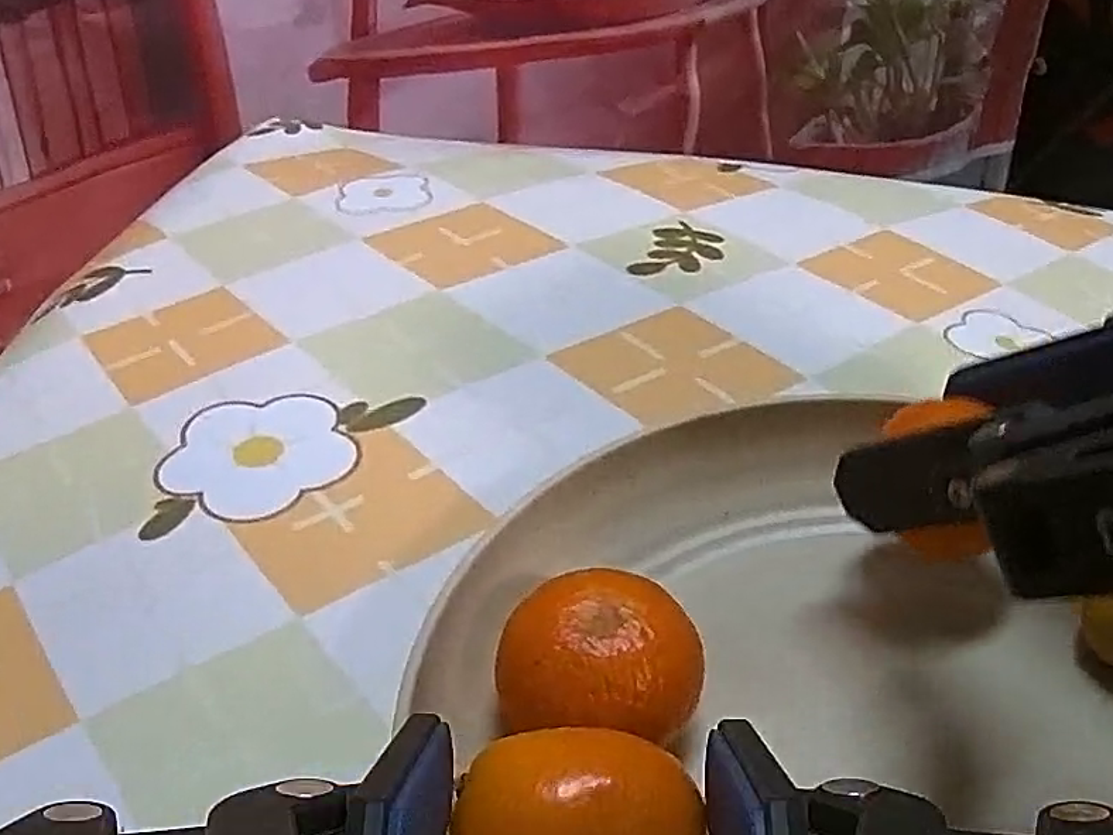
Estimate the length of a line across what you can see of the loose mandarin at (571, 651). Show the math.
Real size ≈ 3.6 cm
Endpoints: (497, 645), (704, 663)
Size in the image = √((704 − 497)² + (663 − 645)²) = 208 px
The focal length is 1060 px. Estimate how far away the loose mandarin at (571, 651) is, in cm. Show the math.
Depth = focal length × real size / size in the image = 1060 × 3.6 / 208 = 18.3 cm
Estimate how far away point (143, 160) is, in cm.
62.6
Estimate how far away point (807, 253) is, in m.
0.372
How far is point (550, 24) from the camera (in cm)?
77.4
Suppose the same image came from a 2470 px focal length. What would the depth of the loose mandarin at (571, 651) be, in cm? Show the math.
Depth = focal length × real size / size in the image = 2470 × 3.6 / 208 = 42.8 cm
